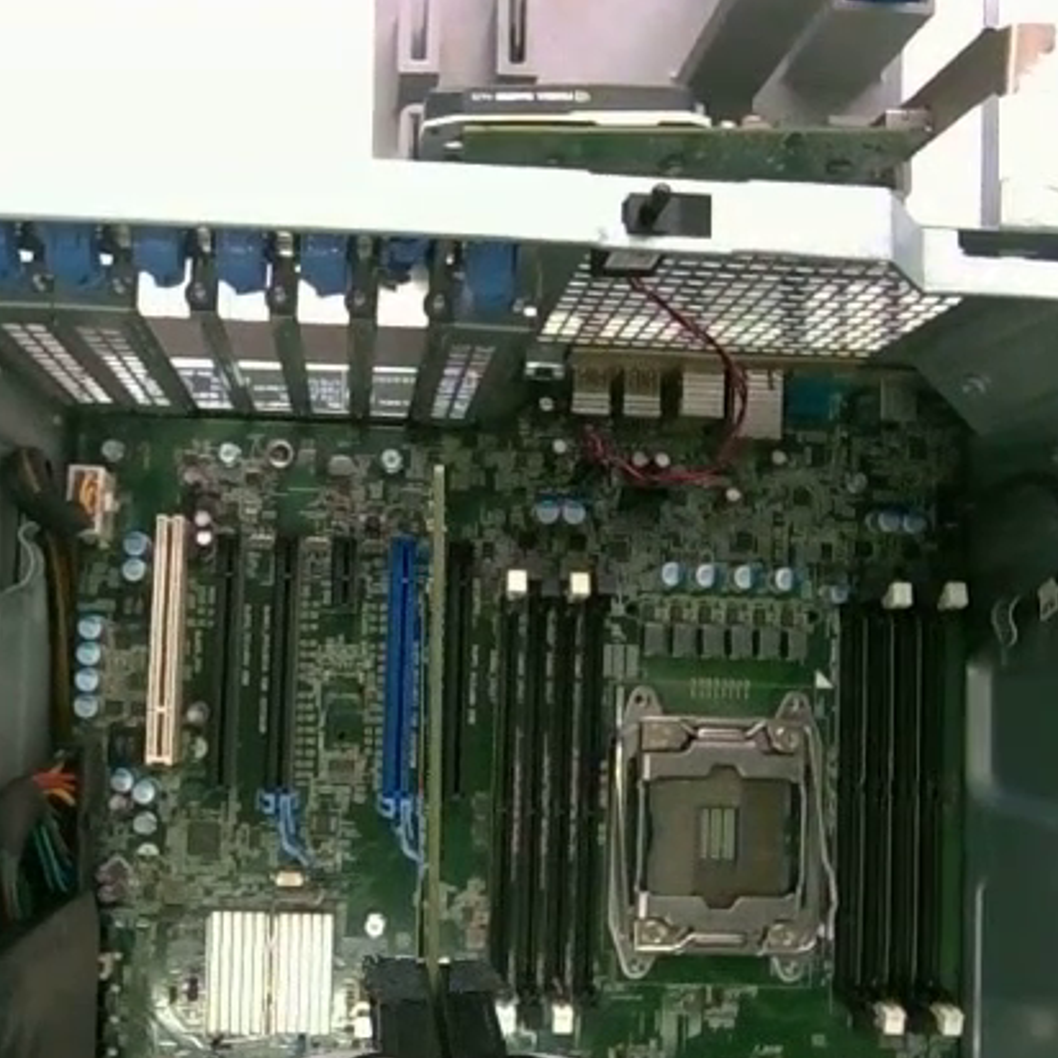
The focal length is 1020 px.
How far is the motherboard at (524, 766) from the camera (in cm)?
36.5
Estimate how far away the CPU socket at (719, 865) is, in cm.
35.9
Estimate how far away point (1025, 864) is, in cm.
33.3
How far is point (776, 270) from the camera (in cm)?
26.5
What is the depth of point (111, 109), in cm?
38.7
